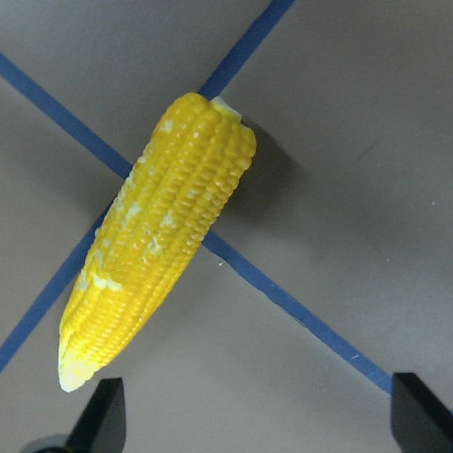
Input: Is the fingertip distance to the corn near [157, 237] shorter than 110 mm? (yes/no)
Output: Yes
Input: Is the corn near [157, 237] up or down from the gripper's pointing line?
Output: Up
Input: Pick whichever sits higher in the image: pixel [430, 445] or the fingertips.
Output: The fingertips
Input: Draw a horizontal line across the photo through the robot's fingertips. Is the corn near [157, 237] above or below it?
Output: Above
